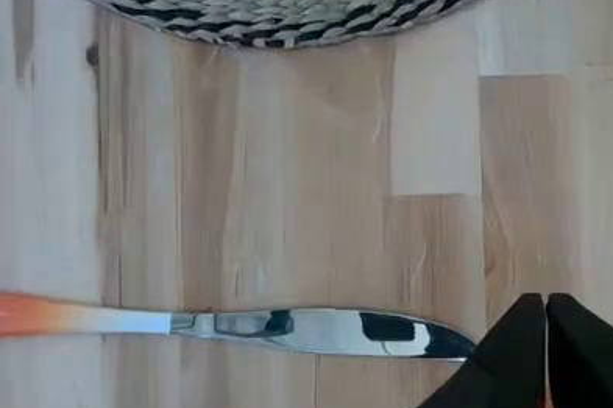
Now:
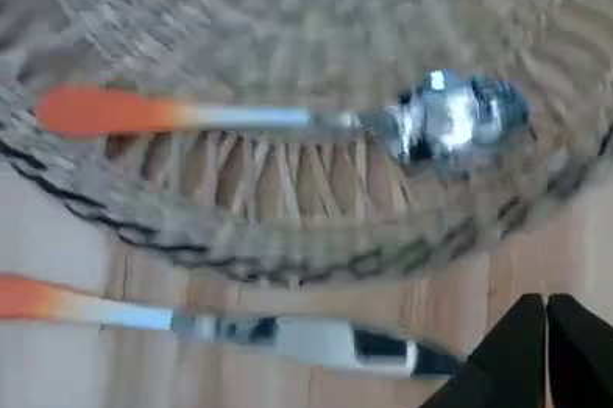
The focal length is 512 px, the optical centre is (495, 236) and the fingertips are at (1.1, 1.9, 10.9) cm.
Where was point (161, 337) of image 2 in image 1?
[163, 339]
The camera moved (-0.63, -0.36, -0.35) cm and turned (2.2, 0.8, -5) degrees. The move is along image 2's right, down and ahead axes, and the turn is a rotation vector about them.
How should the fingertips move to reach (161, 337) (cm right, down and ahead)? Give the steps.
Same point in image 1: (163, 339)
Lens distortion: small
Corrected for the turn = (163, 339) rotated by (-2.2, -0.8, 5) degrees = (141, 330)
Disparity in x = 141 - 161 = -20 px
Pixels from centre = 141 - 495 = -354 px
Depth = (focal length · move right - pixels from centre · move ahead) / disparity = (512 · (-0.63) - (-354) · (-0.35)) / (-20) = (-322.56 - 123.9) / (-20) = -446.46 / (-20) = 22.3 cm
Right of the camera ≈ -14.7 cm
Down from the camera ≈ 4.5 cm
Offset = (right, down, depth) - fingertips = (-14.7, 4.5, 22.3) - (1.1, 1.9, 10.9) = (-15.8, 2.6, 11.4) cm
Between the fingers? no
